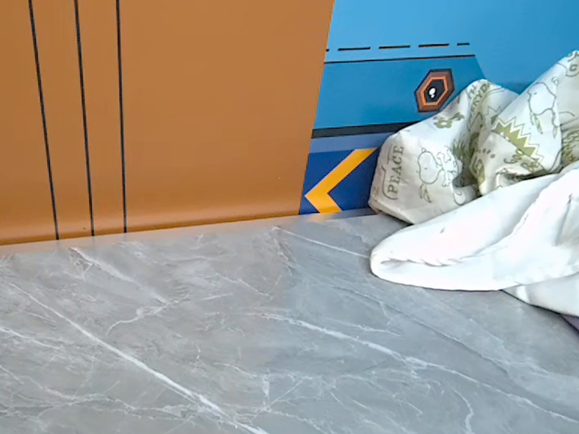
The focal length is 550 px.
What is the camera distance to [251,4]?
520 mm

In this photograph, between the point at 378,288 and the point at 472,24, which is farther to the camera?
the point at 472,24

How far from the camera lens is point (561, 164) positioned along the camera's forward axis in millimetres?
587

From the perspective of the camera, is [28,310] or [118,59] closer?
[28,310]

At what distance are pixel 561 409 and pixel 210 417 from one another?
0.254 metres

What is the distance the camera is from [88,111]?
0.502m

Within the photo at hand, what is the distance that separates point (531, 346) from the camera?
48.6cm

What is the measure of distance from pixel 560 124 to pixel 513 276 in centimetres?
16.6

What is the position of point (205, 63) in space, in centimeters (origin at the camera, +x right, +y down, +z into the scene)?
(-8.3, -13.2, 52.7)

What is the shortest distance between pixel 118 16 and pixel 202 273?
0.223 m

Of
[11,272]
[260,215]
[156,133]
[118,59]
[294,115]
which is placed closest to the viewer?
[11,272]

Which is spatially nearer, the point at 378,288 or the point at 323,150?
the point at 378,288

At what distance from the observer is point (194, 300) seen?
470mm

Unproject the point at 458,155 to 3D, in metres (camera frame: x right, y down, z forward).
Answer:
(0.159, -0.053, 0.603)

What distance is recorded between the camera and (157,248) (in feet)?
1.725

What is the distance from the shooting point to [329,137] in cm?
62.3

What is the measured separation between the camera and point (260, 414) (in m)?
0.382

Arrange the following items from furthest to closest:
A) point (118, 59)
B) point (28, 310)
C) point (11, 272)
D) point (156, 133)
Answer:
point (156, 133) > point (118, 59) > point (11, 272) > point (28, 310)

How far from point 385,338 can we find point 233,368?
0.131 meters

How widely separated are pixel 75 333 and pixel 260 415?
16.1cm

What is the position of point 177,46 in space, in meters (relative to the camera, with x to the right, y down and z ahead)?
(-0.106, -0.143, 0.508)

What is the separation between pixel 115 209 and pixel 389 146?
29.1cm

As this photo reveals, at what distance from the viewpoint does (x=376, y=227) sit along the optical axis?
611 mm
